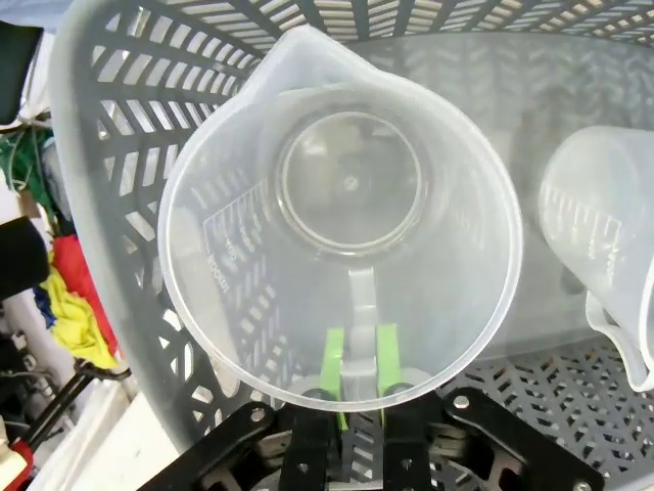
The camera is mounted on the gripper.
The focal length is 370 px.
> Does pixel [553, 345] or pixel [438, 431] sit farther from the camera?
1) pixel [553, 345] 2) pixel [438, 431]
1) pixel [553, 345]
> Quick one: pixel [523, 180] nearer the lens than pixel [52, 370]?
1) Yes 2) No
1) Yes
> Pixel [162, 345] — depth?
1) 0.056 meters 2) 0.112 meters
2) 0.112 meters
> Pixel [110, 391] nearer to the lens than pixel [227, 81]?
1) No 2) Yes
1) No
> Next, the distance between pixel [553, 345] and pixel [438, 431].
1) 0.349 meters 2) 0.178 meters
2) 0.178 meters
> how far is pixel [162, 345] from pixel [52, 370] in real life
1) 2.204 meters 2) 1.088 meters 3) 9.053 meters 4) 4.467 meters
1) 2.204 meters
